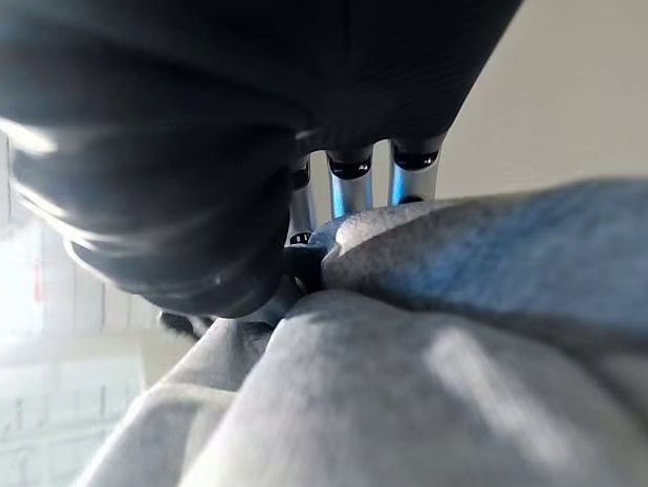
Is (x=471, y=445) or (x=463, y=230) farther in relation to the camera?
(x=463, y=230)

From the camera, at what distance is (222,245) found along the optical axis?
0.07m

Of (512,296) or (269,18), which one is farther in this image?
(512,296)

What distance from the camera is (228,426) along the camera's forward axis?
0.07 m

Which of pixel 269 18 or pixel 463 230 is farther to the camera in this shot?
pixel 463 230

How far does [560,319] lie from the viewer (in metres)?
0.07

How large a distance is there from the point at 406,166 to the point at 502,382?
0.08 metres

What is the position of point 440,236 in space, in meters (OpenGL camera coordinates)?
(0.030, 0.002, -0.088)

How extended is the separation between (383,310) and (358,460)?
0.118ft

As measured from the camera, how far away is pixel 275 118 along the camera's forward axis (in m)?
0.06

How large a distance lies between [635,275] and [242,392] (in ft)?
0.28

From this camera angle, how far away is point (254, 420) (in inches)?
2.61

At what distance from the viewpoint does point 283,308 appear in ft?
0.31

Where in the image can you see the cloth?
(465, 339)

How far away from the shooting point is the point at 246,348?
99mm

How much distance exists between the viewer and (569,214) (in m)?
0.08

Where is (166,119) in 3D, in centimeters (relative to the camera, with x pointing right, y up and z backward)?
(-2.3, 1.8, -4.9)

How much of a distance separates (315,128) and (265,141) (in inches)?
0.68
